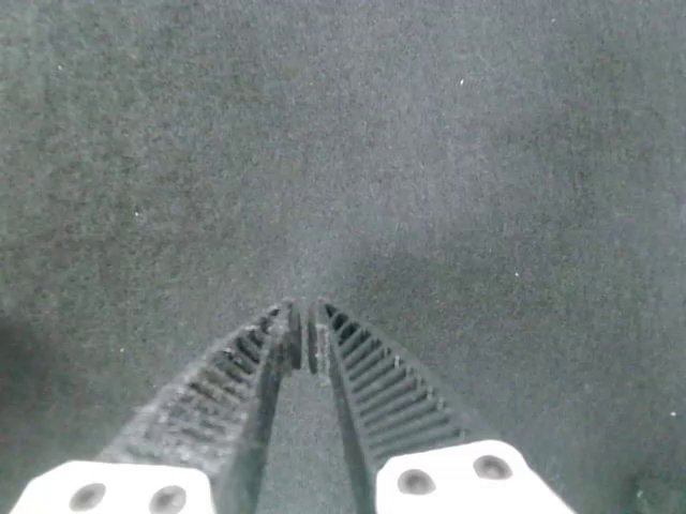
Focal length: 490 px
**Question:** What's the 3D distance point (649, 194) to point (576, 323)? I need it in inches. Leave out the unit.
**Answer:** 2.3

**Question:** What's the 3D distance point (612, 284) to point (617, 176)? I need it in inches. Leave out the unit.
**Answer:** 1.6

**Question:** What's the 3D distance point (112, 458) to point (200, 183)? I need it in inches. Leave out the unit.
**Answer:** 4.5

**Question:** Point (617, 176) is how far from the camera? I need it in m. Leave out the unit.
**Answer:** 0.186

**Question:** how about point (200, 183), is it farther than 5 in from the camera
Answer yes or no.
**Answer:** Yes.

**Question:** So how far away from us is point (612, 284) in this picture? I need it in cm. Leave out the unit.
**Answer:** 18.0

